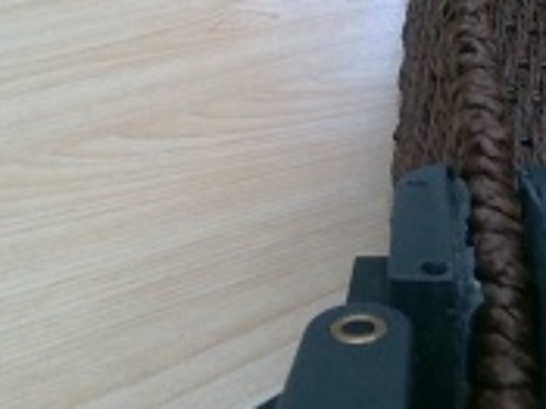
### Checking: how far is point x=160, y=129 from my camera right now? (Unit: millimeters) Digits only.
282

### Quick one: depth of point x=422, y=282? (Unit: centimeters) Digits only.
7.6

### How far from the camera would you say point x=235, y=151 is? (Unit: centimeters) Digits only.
27.3

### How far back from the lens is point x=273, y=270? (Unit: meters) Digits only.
0.236

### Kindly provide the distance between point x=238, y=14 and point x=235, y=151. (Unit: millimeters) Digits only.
90

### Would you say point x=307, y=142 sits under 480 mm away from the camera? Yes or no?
yes

